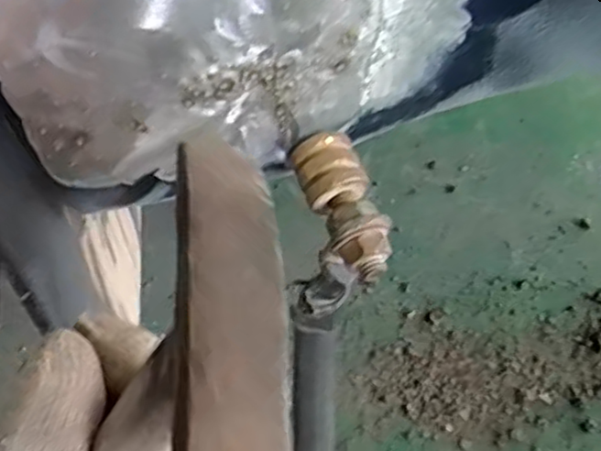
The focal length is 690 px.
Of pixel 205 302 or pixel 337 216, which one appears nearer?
pixel 205 302

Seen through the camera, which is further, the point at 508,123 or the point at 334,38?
the point at 508,123

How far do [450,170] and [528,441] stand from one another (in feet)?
1.366

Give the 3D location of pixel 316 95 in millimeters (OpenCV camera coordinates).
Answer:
(6, -45, 240)

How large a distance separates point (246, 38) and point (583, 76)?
3.634 feet

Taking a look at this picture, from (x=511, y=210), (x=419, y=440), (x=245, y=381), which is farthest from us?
(x=511, y=210)

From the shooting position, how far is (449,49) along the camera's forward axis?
0.268 meters

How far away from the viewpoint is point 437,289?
2.771 feet

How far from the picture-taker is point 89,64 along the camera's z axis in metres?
0.198

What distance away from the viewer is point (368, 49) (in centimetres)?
23.9

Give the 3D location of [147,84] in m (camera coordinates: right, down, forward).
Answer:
(-0.047, -0.043, 0.209)

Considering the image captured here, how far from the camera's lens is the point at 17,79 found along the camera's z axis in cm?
19.6

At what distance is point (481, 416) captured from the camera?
735mm

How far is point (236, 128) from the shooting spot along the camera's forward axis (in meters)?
0.236

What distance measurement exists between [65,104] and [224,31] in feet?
0.177

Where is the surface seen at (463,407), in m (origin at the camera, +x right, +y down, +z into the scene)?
(0.175, 0.196, 0.742)

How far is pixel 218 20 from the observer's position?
0.649 ft

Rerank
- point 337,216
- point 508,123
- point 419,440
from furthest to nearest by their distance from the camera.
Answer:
point 508,123 → point 419,440 → point 337,216

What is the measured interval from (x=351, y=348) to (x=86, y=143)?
607 mm

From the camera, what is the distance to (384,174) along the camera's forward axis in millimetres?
979

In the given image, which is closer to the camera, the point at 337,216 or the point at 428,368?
the point at 337,216

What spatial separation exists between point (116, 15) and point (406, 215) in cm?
76.3

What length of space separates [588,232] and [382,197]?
0.274m
